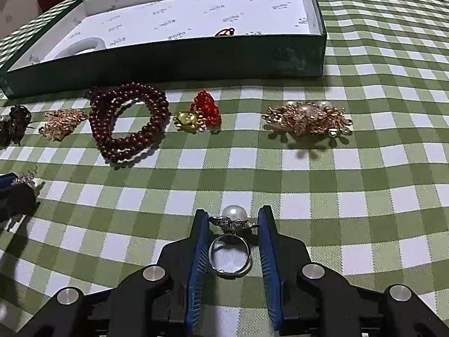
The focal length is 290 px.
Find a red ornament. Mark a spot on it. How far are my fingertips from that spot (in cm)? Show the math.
Where the fingertips would meet: at (235, 225), depth: about 12.9 cm
Red ornament: at (202, 105), depth: about 17.2 cm
Forward = object depth - fingertip depth = 17.2 - 12.9 = 4.3 cm
Right of the fingertips: about -2.0 cm
Down from the fingertips: about -6.1 cm
Total distance = sqrt(forward^2 + right^2 + down^2) = sqrt(4.3^2 + (-2.0)^2 + (-6.1)^2) = 7.7 cm
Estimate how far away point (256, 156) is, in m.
0.156
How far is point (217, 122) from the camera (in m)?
0.174
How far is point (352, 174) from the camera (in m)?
0.140
